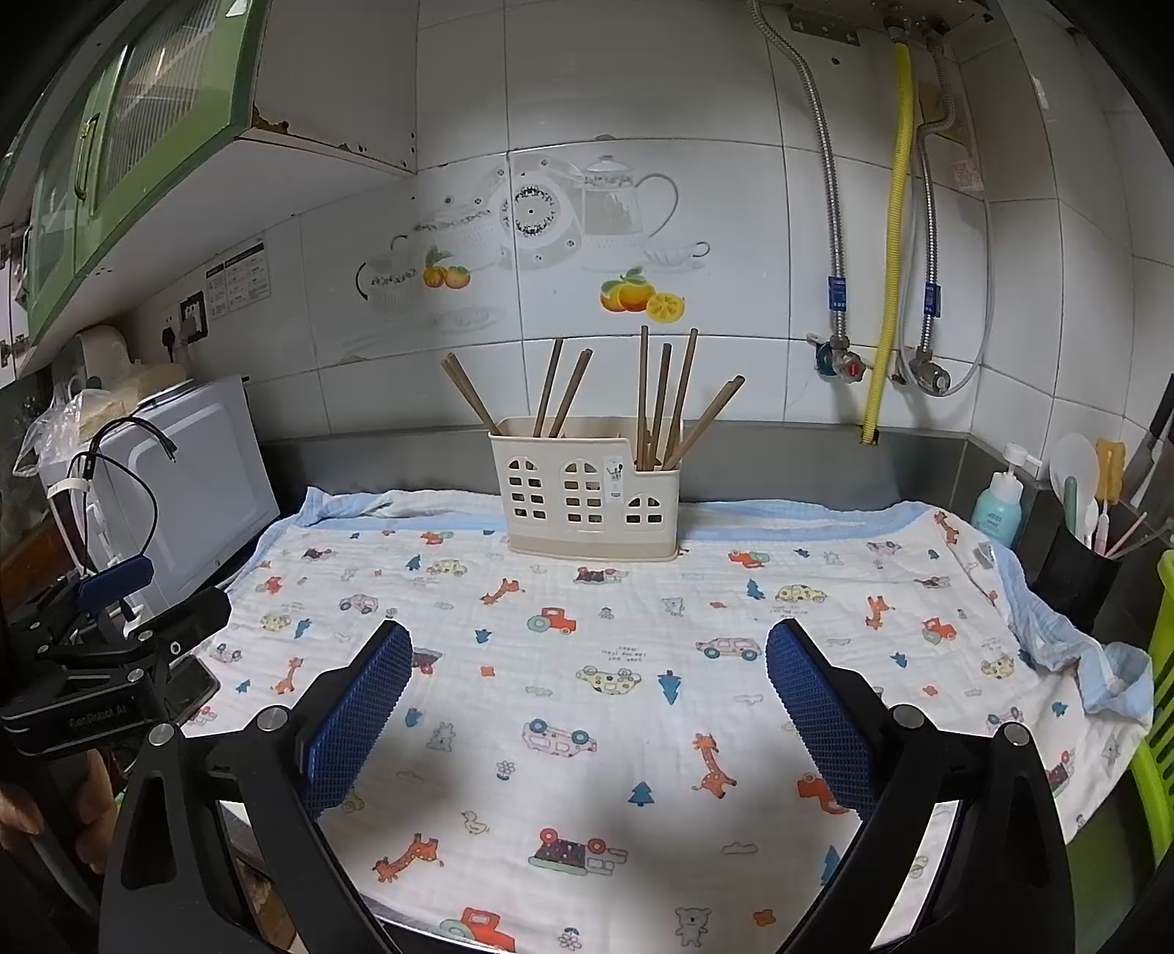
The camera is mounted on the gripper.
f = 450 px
From what you can see on screen, is the printed cloth seen at (x=588, y=770) up or down from the cream plastic utensil holder seen at (x=577, y=498)?
a: up
b: down
=> b
Is the cream plastic utensil holder seen at (x=577, y=498) skinnier than 86 millimeters?
a: Yes
b: No
=> b
Using the printed cloth seen at (x=588, y=770) as the baseline, is the cream plastic utensil holder seen at (x=577, y=498) farther from the camera or closer to it?
a: closer
b: farther
=> b
